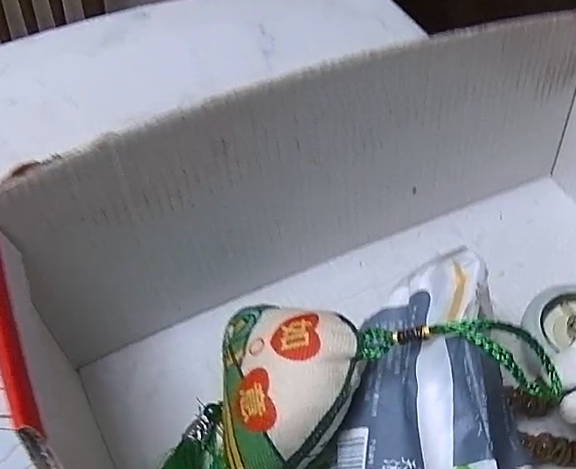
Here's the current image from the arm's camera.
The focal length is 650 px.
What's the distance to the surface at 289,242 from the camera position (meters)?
0.30 m
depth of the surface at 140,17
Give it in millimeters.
505 mm
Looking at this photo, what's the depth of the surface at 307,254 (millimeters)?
312 mm
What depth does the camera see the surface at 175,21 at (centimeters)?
49 cm
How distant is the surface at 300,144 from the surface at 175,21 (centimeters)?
28 cm
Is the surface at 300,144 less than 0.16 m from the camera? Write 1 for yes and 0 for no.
0
